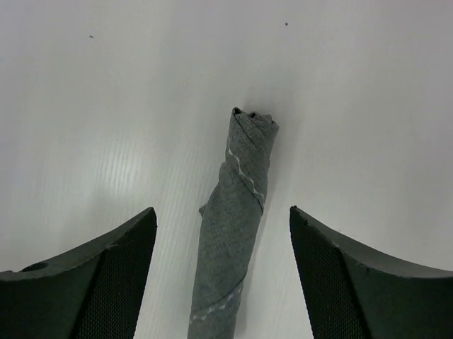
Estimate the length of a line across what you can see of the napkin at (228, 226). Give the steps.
True span ≈ 5.5 cm
Edges: (202, 220), (256, 233)
Apparent span = √((256 − 202)² + (233 − 220)²) = 56 px
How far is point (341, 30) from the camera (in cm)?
27.0
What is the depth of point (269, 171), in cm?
28.8
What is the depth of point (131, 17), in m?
0.267
